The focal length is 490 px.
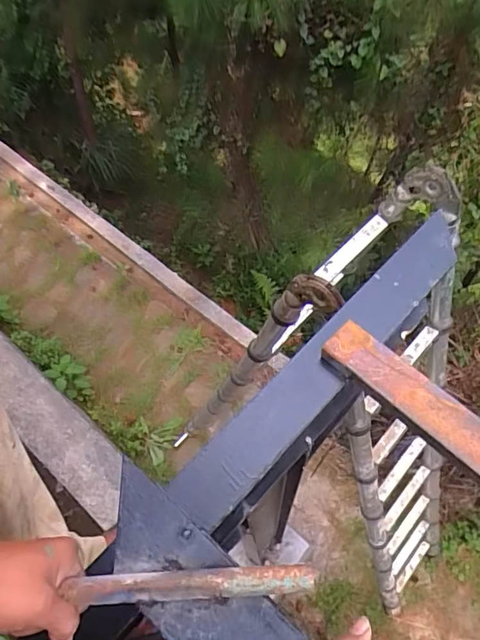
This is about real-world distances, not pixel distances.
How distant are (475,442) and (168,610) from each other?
389 mm

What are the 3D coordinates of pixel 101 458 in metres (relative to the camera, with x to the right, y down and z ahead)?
(-0.728, 0.731, 2.575)

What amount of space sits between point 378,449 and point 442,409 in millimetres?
953

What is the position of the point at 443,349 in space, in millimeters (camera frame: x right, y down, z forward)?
(595, 86, 1433)

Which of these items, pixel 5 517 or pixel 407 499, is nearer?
pixel 5 517

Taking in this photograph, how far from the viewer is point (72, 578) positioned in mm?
395

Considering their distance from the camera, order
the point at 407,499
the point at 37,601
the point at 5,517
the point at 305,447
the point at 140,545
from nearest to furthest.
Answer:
the point at 37,601 → the point at 140,545 → the point at 5,517 → the point at 305,447 → the point at 407,499

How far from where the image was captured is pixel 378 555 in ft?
6.462

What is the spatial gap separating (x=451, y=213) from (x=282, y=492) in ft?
2.507

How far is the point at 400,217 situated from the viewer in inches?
48.11

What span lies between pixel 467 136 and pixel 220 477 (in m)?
2.567

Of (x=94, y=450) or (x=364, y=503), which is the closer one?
(x=364, y=503)

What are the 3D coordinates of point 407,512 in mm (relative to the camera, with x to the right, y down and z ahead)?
(733, 843, 2138)

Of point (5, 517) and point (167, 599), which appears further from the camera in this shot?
point (5, 517)

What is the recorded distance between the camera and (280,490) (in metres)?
1.187

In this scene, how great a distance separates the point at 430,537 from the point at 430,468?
0.801 meters

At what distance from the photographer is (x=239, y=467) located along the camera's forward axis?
0.592 metres

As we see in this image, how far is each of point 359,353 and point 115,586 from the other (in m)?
0.392

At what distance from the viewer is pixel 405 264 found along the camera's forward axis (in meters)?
0.731

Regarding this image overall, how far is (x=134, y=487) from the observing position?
446 millimetres

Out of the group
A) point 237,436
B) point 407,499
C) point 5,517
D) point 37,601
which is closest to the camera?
point 37,601

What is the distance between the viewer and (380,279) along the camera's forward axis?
0.719 meters

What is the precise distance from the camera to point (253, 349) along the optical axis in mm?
1336
